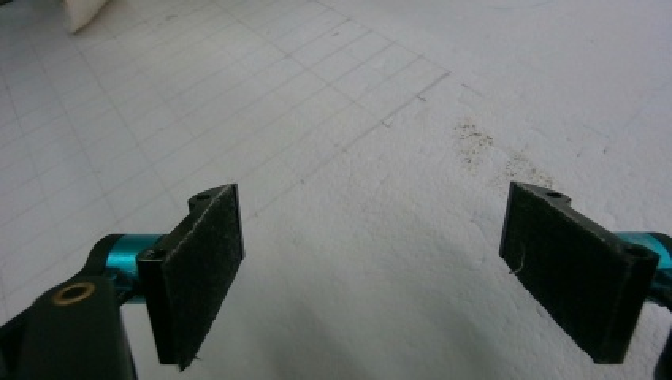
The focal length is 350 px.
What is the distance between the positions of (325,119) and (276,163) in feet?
0.110

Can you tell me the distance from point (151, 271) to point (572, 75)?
19.1 centimetres

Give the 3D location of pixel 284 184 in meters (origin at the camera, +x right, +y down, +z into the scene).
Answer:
(-0.022, -0.002, 0.148)

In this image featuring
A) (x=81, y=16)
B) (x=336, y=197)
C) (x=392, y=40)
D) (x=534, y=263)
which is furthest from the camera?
(x=81, y=16)

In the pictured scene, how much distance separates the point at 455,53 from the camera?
0.183 meters

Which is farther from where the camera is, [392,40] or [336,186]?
[392,40]

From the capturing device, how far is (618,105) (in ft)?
0.490

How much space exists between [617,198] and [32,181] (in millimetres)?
258

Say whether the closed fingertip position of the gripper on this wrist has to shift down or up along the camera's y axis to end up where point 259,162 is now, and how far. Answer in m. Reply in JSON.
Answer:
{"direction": "up", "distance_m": 0.019}

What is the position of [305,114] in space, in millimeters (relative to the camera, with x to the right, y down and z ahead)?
(-15, -37, 171)

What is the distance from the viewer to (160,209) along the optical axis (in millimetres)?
150

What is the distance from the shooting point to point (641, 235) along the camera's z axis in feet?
0.230

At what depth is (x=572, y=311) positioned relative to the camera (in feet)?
0.230

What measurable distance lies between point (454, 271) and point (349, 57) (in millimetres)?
130

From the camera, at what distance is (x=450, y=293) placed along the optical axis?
0.114 metres

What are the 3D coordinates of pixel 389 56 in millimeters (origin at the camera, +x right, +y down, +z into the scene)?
(29, -73, 188)

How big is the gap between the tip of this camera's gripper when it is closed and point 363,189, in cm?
3.0

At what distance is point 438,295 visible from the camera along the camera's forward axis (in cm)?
11.4

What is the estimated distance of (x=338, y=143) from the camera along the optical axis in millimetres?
158

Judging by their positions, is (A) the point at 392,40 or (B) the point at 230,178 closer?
(B) the point at 230,178

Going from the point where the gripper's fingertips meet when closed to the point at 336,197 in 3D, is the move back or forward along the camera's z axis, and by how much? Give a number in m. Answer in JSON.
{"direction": "forward", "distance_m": 0.029}

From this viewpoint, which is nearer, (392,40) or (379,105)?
(379,105)

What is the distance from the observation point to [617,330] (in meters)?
0.062

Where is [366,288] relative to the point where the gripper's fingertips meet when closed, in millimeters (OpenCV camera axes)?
(2, 28, 6)

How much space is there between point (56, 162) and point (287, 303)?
0.149m

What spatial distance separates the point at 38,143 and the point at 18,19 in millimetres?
173

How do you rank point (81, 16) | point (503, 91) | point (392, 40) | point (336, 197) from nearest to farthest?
1. point (336, 197)
2. point (503, 91)
3. point (392, 40)
4. point (81, 16)
